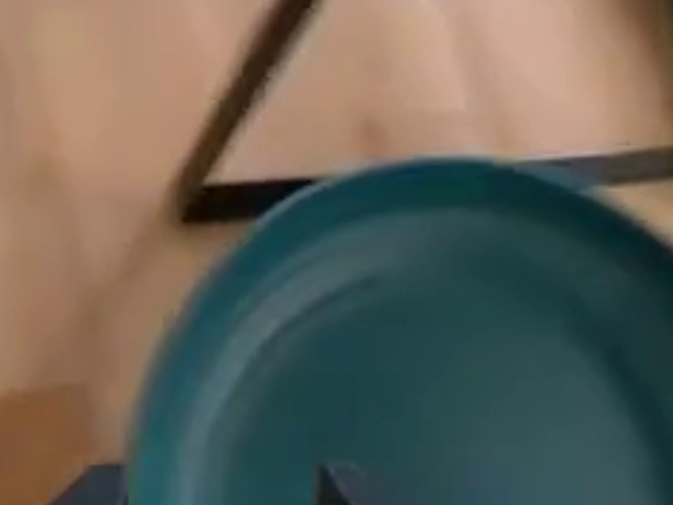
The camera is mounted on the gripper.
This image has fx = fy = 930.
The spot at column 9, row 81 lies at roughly 243 millimetres from the camera.
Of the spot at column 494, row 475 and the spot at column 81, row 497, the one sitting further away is the spot at column 494, row 475.
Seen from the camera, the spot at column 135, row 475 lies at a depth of 203 millimetres.
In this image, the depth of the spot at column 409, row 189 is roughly 251 millimetres.
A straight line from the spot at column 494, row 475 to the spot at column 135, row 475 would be 104 millimetres long.
